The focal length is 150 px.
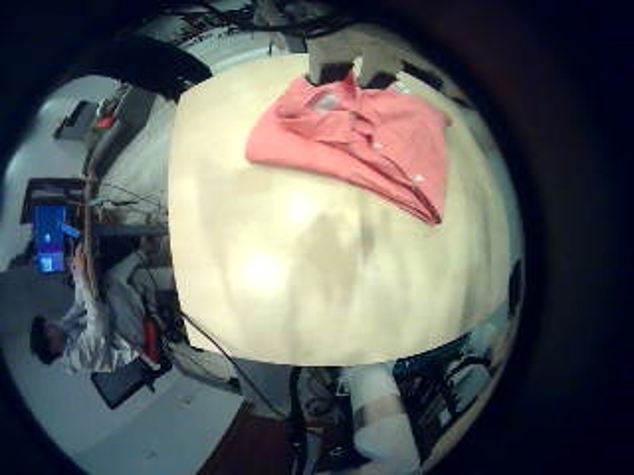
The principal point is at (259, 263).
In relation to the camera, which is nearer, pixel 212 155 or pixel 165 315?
pixel 212 155

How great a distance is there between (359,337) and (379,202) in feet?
0.73

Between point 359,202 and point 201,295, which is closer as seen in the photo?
point 359,202

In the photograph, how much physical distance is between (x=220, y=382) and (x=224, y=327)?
1.67m

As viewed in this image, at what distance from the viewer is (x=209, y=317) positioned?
0.987ft

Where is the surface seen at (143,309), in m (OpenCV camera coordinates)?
(-0.745, 0.301, 0.782)

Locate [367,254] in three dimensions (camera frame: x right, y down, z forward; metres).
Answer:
(0.163, -0.014, 0.192)

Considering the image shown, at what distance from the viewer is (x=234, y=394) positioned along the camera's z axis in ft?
3.98

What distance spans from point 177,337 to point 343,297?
64.33 inches

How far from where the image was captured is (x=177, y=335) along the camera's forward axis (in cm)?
129.2

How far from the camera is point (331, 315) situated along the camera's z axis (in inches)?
8.66

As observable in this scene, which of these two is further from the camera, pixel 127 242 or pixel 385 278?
pixel 127 242

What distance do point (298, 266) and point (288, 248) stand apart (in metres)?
0.03

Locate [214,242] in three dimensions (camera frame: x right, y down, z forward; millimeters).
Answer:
(-82, -39, 270)

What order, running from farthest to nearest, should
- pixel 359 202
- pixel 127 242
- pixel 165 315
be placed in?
pixel 165 315
pixel 127 242
pixel 359 202

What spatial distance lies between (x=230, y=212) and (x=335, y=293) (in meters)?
0.22

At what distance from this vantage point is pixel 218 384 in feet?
4.37

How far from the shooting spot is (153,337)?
792 mm

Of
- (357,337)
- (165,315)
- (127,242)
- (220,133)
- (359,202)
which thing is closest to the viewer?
(359,202)

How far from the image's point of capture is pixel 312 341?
0.774 ft

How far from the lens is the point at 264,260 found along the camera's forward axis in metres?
0.24

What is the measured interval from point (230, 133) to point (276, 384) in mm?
780

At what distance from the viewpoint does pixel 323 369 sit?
33.0 centimetres
